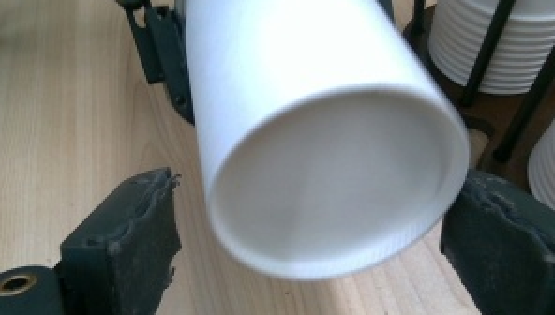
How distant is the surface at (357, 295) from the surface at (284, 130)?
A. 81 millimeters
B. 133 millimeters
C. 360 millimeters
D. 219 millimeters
B
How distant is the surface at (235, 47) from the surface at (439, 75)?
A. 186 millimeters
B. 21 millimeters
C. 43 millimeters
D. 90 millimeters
A
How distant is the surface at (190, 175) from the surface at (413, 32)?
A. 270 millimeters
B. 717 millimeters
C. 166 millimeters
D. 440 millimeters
C
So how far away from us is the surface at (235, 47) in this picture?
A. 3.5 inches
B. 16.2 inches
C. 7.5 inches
A
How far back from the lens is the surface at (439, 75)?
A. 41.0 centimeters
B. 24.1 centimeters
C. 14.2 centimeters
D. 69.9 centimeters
B
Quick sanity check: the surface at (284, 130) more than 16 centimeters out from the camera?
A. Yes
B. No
B
